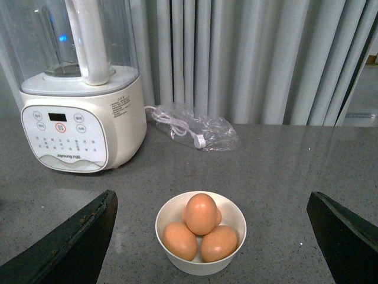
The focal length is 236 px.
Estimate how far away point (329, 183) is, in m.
0.453
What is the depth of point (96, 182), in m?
0.451
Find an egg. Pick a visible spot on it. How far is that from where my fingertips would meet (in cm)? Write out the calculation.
Where the fingertips would meet: pixel (207, 198), depth ≈ 10.0 cm
Egg: pixel (201, 214), depth ≈ 29.2 cm
Forward = object depth - fingertip depth = 29.2 - 10.0 = 19.2 cm
Right of the fingertips ≈ 0.7 cm
Down from the fingertips ≈ 6.3 cm
Straight-line distance = sqrt(forward^2 + right^2 + down^2) = sqrt(19.2^2 + 0.7^2 + 6.3^2) = 20.2 cm
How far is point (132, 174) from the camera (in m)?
0.471
